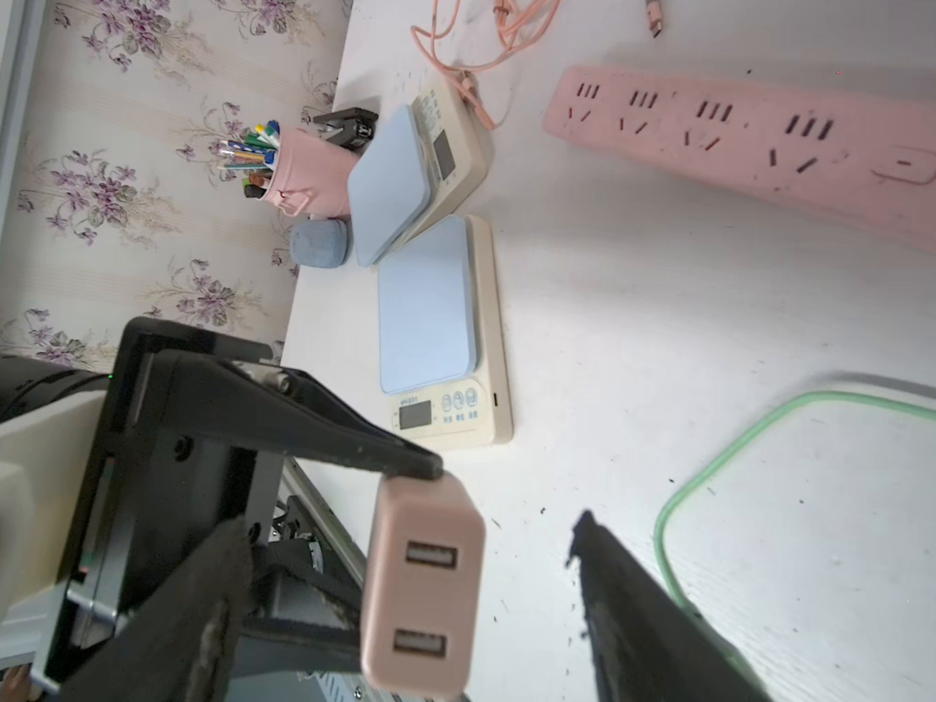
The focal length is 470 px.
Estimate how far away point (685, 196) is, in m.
0.268
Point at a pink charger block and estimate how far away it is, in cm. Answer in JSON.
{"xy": [420, 592], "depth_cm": 10.8}
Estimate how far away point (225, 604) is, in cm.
9.2
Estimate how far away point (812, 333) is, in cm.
21.0
